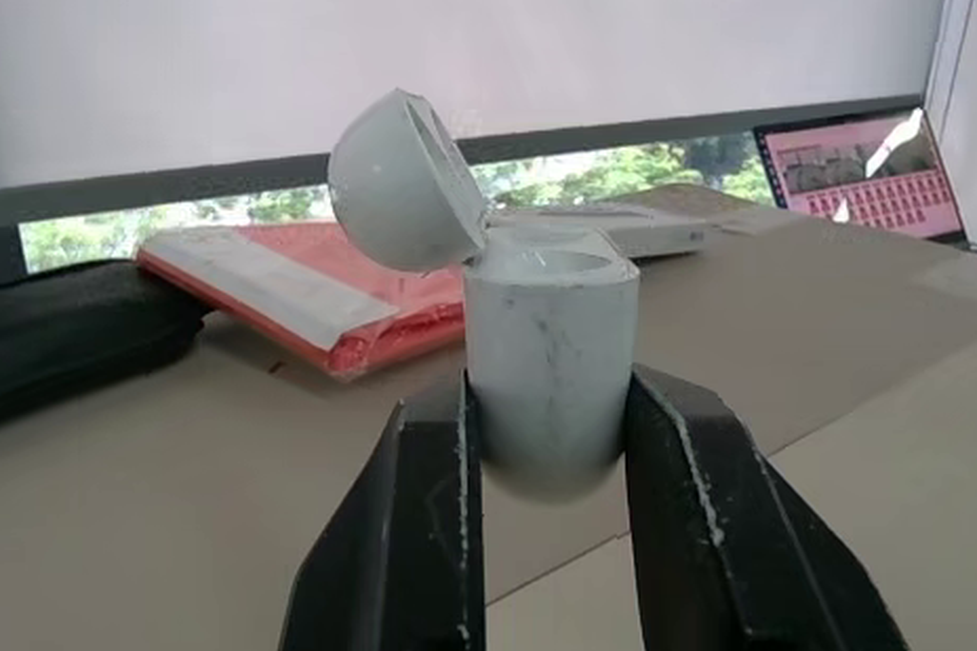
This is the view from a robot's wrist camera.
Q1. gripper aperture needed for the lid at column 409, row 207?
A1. 1.6 cm

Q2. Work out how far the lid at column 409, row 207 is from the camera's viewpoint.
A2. 9.4 cm

